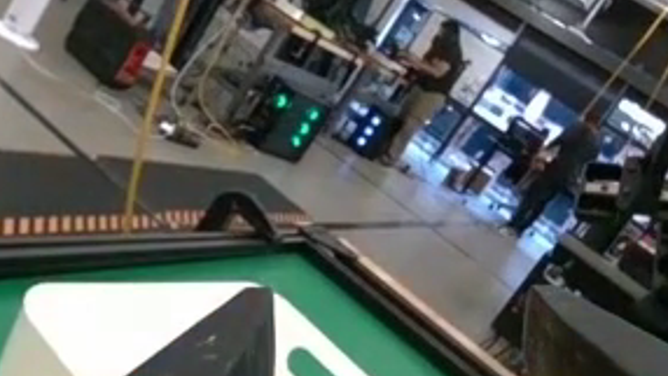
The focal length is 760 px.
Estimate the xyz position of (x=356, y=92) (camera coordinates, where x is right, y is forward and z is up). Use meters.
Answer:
(0.160, 5.625, 0.708)

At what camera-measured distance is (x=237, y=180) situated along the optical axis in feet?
13.436

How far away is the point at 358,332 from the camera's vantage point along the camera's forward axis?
730 mm

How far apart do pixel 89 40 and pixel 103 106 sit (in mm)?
616

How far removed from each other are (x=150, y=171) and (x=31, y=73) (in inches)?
34.25

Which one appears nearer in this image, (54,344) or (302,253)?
(54,344)

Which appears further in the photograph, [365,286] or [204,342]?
[365,286]

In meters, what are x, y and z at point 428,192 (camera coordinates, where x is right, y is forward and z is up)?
(0.711, 5.738, -0.037)

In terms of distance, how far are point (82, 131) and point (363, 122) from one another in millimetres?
2663

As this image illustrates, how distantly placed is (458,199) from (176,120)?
2.271 meters

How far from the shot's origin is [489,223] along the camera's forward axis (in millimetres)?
5573

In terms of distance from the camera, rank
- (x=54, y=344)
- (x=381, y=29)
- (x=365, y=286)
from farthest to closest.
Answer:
(x=381, y=29)
(x=365, y=286)
(x=54, y=344)

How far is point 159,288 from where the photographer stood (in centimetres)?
37.9

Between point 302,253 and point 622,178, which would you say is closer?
point 622,178

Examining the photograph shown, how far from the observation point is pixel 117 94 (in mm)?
4248

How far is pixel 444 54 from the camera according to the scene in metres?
5.567

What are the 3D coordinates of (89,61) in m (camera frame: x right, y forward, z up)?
(-1.404, 4.328, 0.724)

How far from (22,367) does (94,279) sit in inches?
9.19

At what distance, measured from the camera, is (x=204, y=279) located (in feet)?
2.068

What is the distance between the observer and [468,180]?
220.40 inches

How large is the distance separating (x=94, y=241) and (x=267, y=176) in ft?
13.109

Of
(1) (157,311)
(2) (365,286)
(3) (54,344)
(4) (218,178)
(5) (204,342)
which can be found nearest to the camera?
(5) (204,342)

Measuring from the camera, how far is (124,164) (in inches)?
132.71
